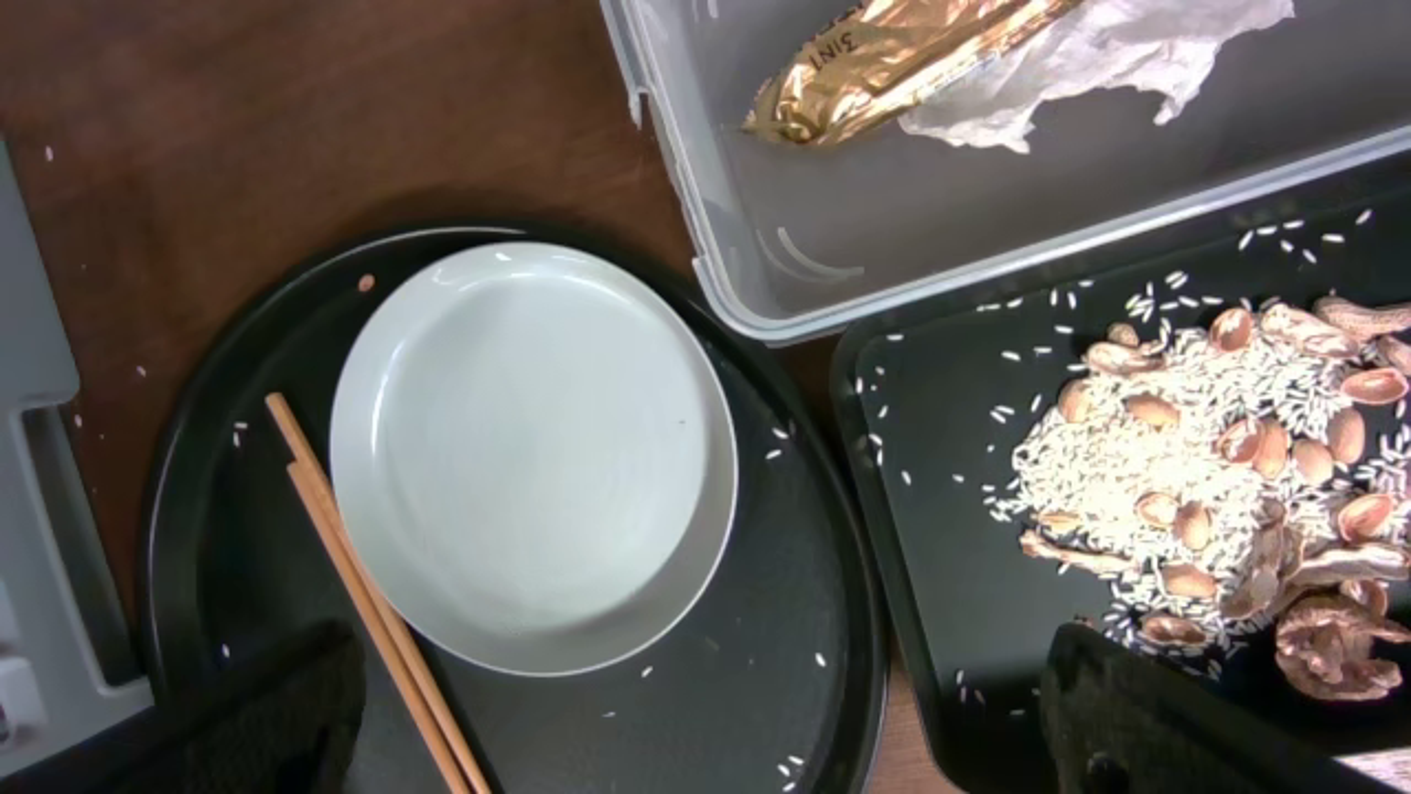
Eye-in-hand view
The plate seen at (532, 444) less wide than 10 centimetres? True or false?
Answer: false
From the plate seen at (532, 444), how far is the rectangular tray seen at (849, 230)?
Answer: 16.6 centimetres
